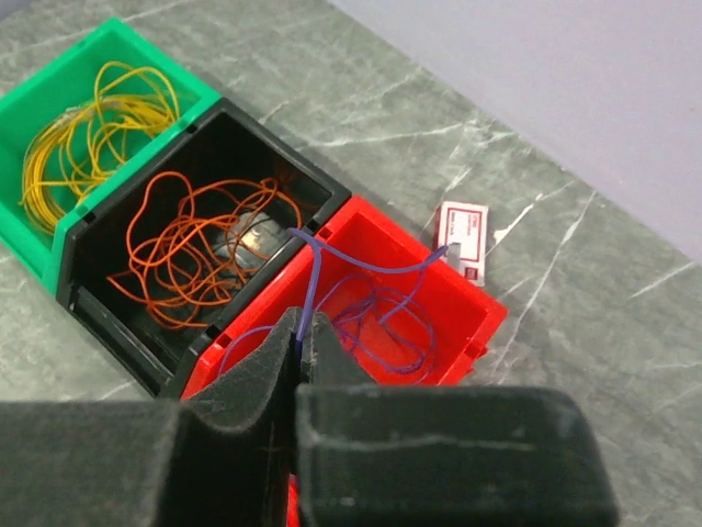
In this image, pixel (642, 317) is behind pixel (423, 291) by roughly fifty-five millimetres.
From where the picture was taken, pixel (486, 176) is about four hundred eleven millimetres away.
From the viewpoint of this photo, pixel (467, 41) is four hundred two millimetres away.
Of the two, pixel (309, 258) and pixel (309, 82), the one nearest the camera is pixel (309, 258).
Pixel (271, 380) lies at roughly eighty-seven millimetres from the camera.
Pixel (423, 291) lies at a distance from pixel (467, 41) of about two hundred twenty-seven millimetres.
